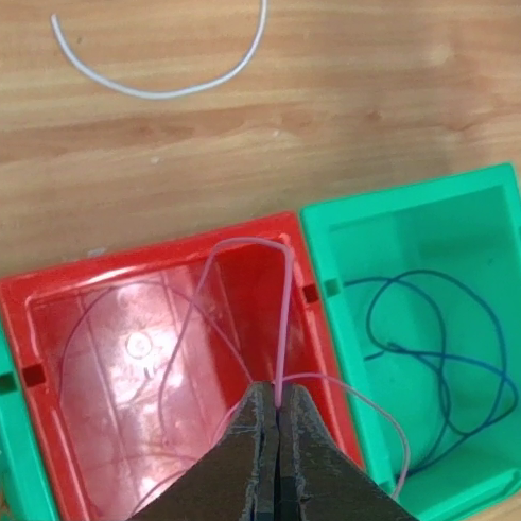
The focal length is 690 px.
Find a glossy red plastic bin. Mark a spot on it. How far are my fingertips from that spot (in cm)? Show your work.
Where the fingertips would meet: at (279, 406), depth ≈ 14.9 cm
Glossy red plastic bin: at (96, 310), depth ≈ 32.1 cm
Forward = object depth - fingertip depth = 32.1 - 14.9 = 17.2 cm
Right of the fingertips ≈ -8.6 cm
Down from the fingertips ≈ -2.3 cm
Straight-line distance = √(forward² + right² + down²) = √(17.2² + (-8.6)² + (-2.3)²) = 19.4 cm
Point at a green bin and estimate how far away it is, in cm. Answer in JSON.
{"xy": [439, 230], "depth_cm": 37.7}
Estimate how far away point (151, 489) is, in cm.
32.9
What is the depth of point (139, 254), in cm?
25.3
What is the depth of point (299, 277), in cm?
28.1
